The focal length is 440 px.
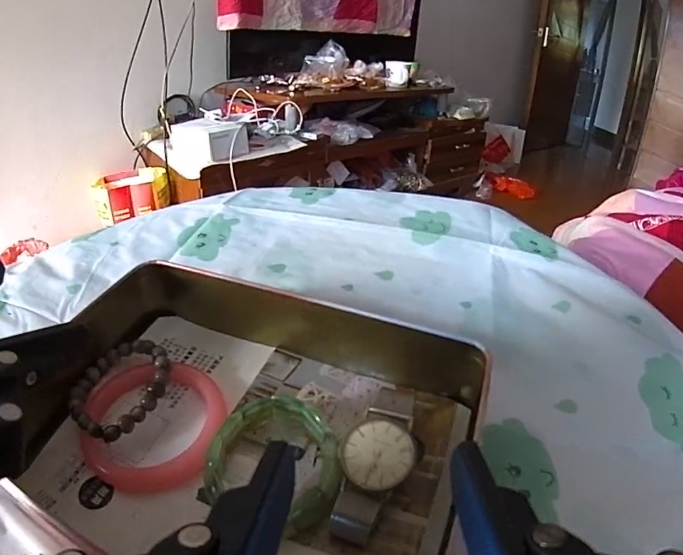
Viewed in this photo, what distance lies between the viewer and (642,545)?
13.1 cm

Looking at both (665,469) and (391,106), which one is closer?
(665,469)

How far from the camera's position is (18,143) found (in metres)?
1.069

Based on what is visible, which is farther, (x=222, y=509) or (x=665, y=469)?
(x=665, y=469)

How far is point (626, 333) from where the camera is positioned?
0.246m

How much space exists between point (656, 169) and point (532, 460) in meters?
2.985

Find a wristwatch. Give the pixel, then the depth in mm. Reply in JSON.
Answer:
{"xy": [377, 451], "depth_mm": 165}

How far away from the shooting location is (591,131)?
3897 millimetres

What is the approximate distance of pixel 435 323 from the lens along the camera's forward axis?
269mm

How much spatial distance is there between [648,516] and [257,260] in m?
0.296

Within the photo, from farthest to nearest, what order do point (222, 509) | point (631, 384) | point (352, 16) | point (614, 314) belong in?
point (352, 16) → point (614, 314) → point (631, 384) → point (222, 509)

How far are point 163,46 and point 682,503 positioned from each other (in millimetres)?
1620

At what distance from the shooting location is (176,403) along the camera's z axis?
0.206 metres

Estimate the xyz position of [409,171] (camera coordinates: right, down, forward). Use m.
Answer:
(0.272, -0.441, 1.761)

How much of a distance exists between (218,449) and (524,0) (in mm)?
3096

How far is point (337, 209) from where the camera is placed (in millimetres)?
385

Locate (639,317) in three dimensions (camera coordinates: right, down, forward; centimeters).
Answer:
(21.8, 2.2, 26.7)

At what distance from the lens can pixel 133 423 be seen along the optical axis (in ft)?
0.598
